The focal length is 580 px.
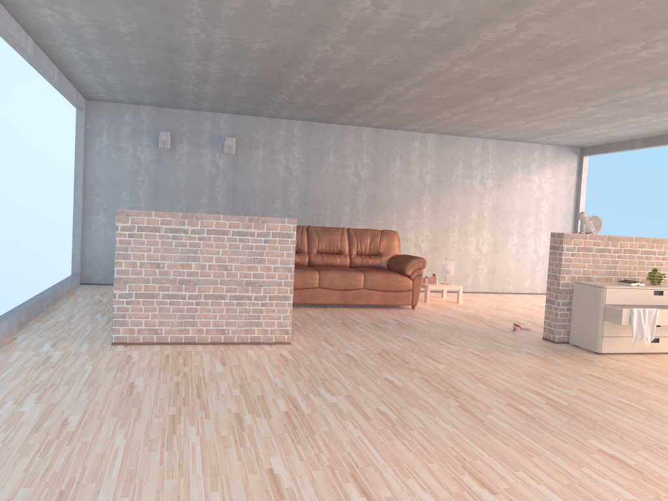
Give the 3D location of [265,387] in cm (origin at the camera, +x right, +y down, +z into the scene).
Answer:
(-43, 86, 361)

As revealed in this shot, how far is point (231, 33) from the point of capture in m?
4.51

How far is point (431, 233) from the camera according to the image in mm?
9071

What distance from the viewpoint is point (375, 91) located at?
623cm

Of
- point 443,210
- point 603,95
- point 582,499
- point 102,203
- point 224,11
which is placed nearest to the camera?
point 582,499

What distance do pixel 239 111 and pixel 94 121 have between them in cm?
192

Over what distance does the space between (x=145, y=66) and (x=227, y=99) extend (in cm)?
152

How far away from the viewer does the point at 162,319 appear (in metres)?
4.59

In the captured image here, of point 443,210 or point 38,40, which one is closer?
point 38,40

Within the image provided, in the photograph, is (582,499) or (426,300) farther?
(426,300)

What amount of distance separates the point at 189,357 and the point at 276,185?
14.8 ft

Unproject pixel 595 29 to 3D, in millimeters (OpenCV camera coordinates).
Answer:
(1803, -1520, 3983)

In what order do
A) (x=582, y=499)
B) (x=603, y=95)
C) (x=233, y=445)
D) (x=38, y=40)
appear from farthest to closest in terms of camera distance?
(x=603, y=95), (x=38, y=40), (x=233, y=445), (x=582, y=499)

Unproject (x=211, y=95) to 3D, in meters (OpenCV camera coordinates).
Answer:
(-1.47, -1.86, 6.95)

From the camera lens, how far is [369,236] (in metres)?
7.78

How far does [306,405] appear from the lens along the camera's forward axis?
3314 millimetres

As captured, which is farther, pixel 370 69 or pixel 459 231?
pixel 459 231

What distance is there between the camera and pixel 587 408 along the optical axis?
3.55m

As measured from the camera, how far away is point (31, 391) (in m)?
3.30

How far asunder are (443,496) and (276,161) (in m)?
6.62

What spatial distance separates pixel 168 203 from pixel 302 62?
361 centimetres

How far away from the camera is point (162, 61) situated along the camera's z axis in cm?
548

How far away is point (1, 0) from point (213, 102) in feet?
11.2
